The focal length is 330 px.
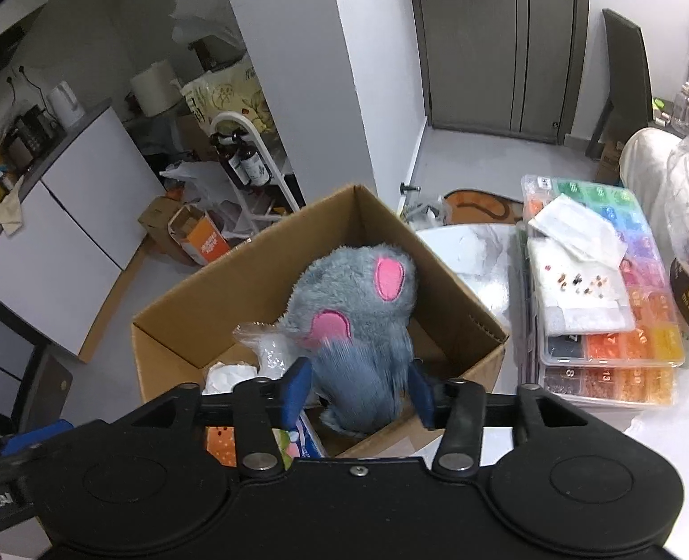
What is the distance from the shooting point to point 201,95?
78.3 centimetres

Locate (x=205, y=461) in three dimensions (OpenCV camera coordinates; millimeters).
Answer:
(-27, 34, 53)

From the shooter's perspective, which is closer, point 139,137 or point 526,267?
point 526,267

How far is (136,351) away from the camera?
0.19 m

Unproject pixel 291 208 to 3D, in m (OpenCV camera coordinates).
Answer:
(-0.180, -0.239, 1.094)

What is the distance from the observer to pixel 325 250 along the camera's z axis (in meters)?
0.26

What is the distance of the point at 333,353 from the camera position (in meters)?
0.19

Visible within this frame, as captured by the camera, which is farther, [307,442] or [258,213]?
[258,213]

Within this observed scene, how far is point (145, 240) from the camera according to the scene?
1484 mm

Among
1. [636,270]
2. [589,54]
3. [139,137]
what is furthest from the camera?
[139,137]

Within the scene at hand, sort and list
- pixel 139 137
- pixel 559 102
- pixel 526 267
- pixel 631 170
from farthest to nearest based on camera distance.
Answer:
pixel 139 137 → pixel 559 102 → pixel 631 170 → pixel 526 267

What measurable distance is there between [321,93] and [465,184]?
33.90 inches

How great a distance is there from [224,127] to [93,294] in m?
1.04

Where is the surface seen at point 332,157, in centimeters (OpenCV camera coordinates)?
(-3.5, -33.1, 86.2)

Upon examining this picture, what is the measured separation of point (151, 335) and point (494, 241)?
317mm

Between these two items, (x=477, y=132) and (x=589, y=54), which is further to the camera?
(x=477, y=132)

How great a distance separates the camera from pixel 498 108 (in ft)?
4.53

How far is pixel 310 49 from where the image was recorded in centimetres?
60.2

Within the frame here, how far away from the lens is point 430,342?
0.25 meters

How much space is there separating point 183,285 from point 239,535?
8.05 inches

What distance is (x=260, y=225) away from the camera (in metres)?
1.21

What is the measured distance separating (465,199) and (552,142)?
0.70 metres

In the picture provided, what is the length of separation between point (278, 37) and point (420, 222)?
745 mm
